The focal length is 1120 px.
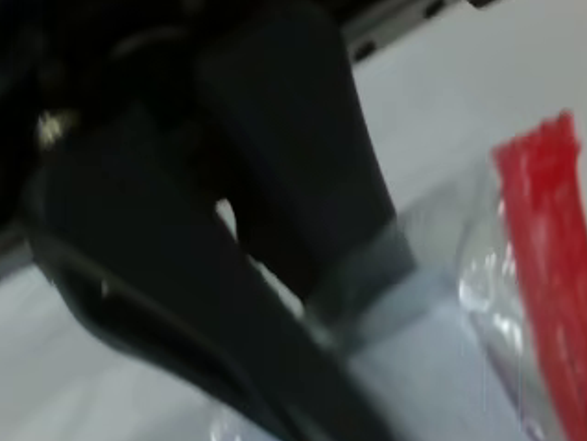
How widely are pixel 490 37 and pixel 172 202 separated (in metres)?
0.231

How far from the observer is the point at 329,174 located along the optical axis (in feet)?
0.524

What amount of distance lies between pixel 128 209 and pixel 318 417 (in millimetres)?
38

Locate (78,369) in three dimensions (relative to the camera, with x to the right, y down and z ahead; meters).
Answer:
(-0.069, 0.048, 0.356)

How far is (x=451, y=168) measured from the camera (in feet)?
1.104

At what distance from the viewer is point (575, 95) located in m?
0.331

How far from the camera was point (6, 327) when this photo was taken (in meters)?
0.388

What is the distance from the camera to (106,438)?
0.333 meters

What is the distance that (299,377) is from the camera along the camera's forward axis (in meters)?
0.151

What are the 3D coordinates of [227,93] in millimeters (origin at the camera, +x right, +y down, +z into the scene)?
(-9, -18, 159)

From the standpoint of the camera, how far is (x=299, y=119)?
0.160 metres

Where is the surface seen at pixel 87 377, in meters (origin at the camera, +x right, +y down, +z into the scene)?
(-0.066, 0.050, 0.353)

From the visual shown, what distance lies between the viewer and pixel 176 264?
0.493ft

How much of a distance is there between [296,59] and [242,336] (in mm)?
41

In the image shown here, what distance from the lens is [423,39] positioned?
38.0 centimetres

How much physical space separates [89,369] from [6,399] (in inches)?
1.33
